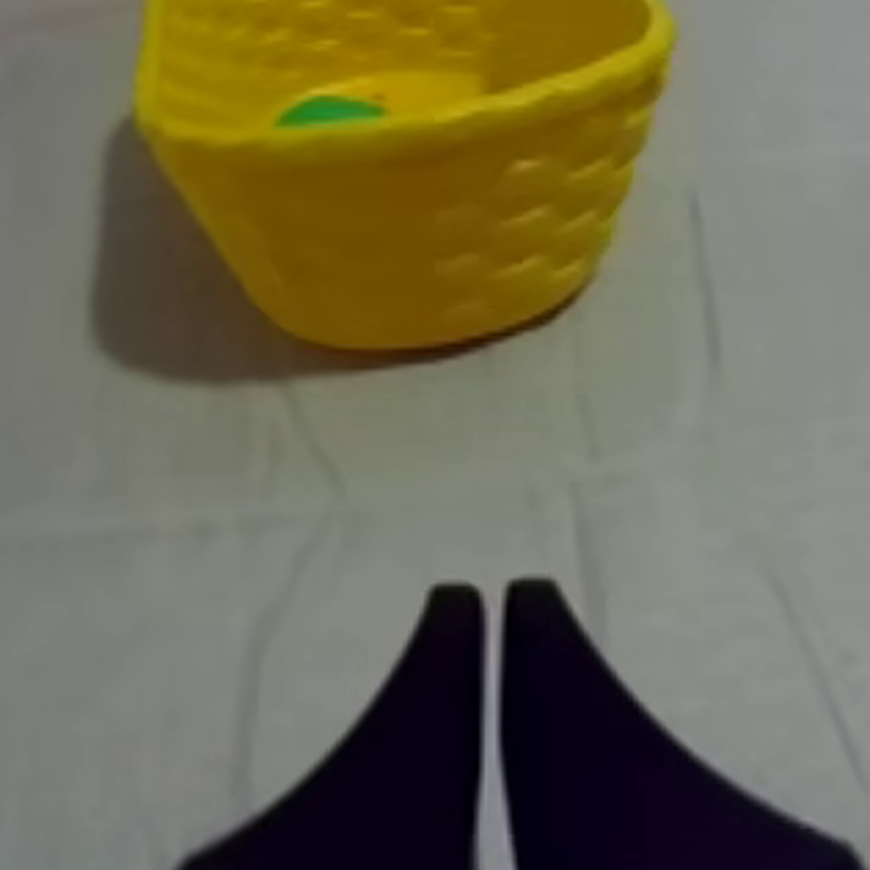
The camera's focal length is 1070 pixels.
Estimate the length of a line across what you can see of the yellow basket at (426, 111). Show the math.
True size ≈ 17.5 cm
Opposite edges: (136, 111), (651, 111)
Apparent size = 651 − 136 = 515 px
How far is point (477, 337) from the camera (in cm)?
41.5
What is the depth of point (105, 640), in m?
0.32
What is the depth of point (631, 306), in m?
0.42
